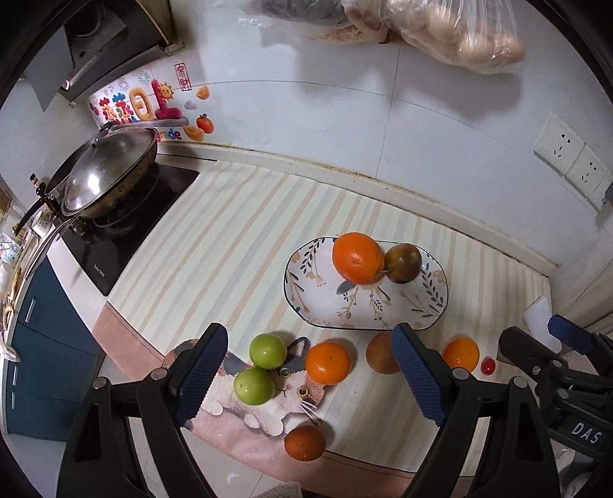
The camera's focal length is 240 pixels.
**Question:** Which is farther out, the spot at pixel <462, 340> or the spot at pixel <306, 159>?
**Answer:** spot at pixel <306, 159>

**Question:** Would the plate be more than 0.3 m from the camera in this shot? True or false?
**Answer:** True.

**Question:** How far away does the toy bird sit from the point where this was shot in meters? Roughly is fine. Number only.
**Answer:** No toy bird visible.

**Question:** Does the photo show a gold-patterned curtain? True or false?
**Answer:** False.

